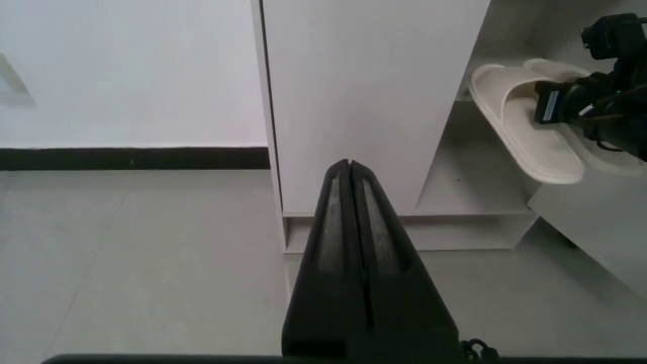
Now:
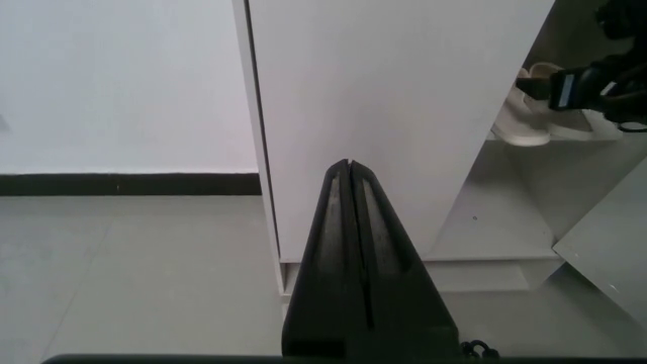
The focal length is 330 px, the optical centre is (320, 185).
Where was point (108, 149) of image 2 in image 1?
[125, 124]
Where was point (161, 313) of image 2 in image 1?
[176, 270]
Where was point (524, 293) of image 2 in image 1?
[503, 250]
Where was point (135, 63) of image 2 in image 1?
[153, 42]
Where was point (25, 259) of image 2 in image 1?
[50, 225]
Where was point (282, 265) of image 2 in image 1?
[285, 219]
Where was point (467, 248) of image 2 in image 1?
[449, 203]
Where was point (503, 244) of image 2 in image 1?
[481, 199]
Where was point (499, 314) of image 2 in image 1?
[481, 268]
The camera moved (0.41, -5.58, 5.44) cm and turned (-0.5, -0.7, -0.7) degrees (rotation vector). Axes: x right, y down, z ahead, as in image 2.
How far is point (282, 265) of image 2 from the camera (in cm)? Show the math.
Match in image 1: (285, 219)
Lens distortion: small
With the camera's turn undone = (285, 219) rotated by (0.5, 0.7, 0.7) degrees = (289, 216)
Parallax in y = 216 - 265 = -49 px
Pixels from centre = 216 - 185 = 31 px
Depth = (focal length * move down - pixels from centre * move ahead) / parallax = (330 * (-5.58) - 31 * 5.44) / (-49) = (-1841.4 - 168.64) / (-49) = -2010.04 / (-49) = 41.0 cm
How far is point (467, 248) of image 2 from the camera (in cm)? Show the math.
Match in image 1: (449, 203)
Lens distortion: small
With the camera's turn undone = (449, 203) rotated by (0.5, 0.7, 0.7) degrees = (453, 202)
Parallax in y = 202 - 248 = -46 px
Pixels from centre = 202 - 185 = 17 px
Depth = (focal length * move down - pixels from centre * move ahead) / parallax = (330 * (-5.58) - 17 * 5.44) / (-46) = (-1841.4 - 92.48) / (-46) = -1933.88 / (-46) = 42.0 cm
